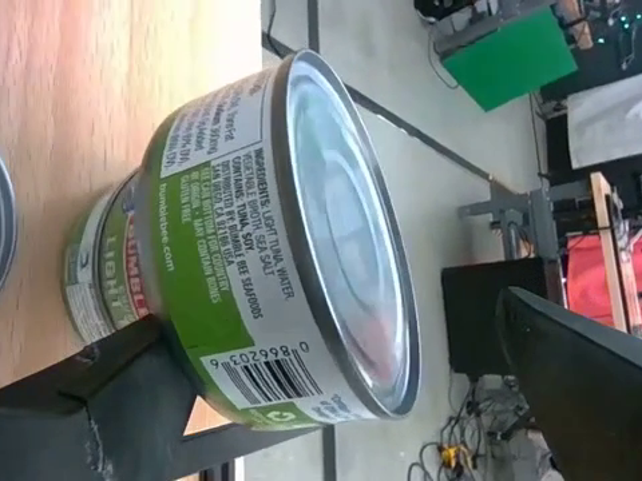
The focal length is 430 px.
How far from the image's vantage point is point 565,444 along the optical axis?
0.083 meters

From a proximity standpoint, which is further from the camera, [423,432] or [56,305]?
[423,432]

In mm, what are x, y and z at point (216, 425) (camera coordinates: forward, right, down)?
(153, -37, 65)

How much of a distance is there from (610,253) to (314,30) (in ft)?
6.051

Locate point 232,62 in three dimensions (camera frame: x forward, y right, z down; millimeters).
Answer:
(223, -46, -92)

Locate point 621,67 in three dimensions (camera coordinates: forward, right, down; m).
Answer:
(3.117, 2.198, -1.267)

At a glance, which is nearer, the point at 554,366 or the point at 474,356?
the point at 554,366

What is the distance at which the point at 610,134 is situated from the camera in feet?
11.577

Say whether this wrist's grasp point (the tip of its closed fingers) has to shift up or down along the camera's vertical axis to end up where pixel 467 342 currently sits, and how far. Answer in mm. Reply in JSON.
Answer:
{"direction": "down", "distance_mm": 549}

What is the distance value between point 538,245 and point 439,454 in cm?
126.8

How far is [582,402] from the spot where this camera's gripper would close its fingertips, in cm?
4.9

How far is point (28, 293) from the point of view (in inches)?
5.51

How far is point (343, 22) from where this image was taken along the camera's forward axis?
6.801 feet

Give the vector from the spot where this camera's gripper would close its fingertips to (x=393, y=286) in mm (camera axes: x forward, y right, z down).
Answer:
(18, 10, -4)

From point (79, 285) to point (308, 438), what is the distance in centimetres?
160.2

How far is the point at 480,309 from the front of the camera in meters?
2.352

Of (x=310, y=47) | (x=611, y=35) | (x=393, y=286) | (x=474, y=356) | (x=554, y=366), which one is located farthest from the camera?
(x=611, y=35)

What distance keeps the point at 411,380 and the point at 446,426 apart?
2.496m

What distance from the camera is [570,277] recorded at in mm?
3145

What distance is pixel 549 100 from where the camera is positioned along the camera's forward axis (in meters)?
3.957

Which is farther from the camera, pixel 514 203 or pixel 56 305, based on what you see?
pixel 514 203

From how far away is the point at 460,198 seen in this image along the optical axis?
286.4 centimetres

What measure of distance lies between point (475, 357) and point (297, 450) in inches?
49.37

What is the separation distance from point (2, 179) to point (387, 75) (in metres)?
2.403

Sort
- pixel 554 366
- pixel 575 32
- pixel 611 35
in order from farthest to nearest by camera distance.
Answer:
pixel 611 35 → pixel 575 32 → pixel 554 366

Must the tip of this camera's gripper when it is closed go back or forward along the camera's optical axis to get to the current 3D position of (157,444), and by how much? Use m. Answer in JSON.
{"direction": "back", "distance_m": 0.032}

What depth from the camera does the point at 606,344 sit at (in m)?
0.075
